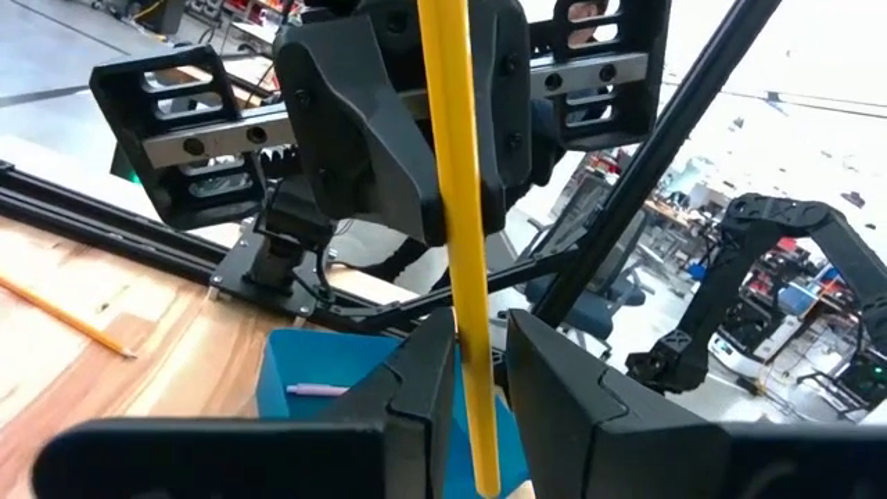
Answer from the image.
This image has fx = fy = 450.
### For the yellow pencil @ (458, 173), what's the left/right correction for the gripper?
Left by 0.8 cm

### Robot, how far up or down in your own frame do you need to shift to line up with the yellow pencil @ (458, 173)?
Up by 3.9 cm

